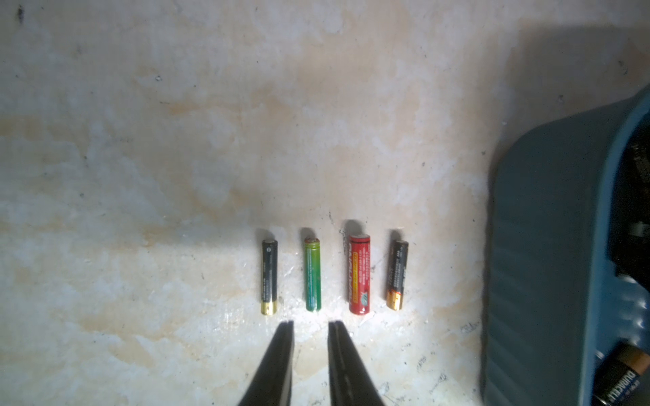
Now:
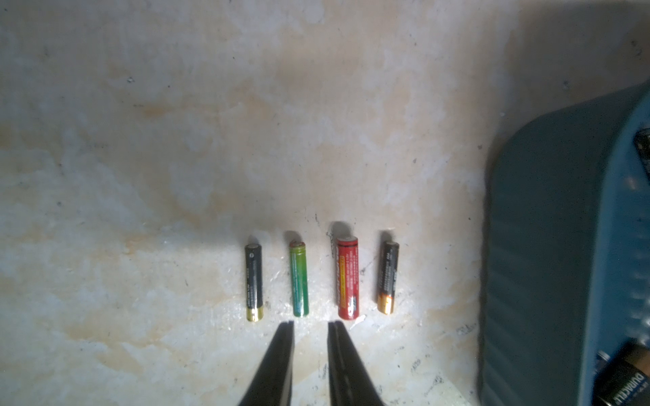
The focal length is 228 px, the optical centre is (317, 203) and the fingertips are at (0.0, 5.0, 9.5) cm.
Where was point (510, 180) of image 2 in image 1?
[512, 184]
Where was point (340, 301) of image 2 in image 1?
[352, 296]
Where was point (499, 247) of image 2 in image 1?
[502, 248]
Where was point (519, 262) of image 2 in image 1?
[522, 260]
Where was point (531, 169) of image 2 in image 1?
[533, 173]
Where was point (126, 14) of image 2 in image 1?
[158, 17]
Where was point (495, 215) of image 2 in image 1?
[498, 217]
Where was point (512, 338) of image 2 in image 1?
[516, 334]
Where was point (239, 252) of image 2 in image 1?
[255, 247]
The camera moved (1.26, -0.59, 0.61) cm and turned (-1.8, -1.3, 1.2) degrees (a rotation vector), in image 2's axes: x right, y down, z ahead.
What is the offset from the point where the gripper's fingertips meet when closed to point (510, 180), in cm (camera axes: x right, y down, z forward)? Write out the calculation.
Match in image 1: (512, 184)
Lens distortion: small, but non-square pixels can throw off triangulation
Depth ~ 12.7 cm
Right of the camera = (x - centre x) * depth / focal length = (510 - 317) * 12.7 / 228 = 10.8 cm
Down from the camera = (y - centre y) * depth / focal length = (180 - 203) * 12.7 / 228 = -1.3 cm
Offset = (right, down, depth) - fingertips = (10.8, -1.3, 12.7) - (0.0, 5.0, 9.5) = (10.8, -6.3, 3.2) cm
Would the fingertips close on that exact spot? no
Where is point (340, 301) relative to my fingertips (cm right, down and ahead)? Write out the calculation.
Match in image 1: (352, 296)
Lens distortion: small
Without the rotation = (352, 296) rotated by (1.8, 1.3, -1.2) degrees = (359, 287)
Parallax in x = 359 - 340 = 19 px
Pixels from centre = 359 - 317 = 42 px
Depth = (focal length * move right - pixels from centre * move ahead) / parallax = (228 * 1.26 - 42 * 0.61) / 19 = (287.28 - 25.62) / 19 = 261.66 / 19 = 13.8 cm
Right of the camera ~ 1.4 cm
Down from the camera ~ 5.5 cm
Offset = (right, down, depth) - fingertips = (1.4, 5.5, 13.8) - (0.0, 5.0, 9.5) = (1.4, 0.5, 4.3) cm
Would the fingertips close on that exact spot? no
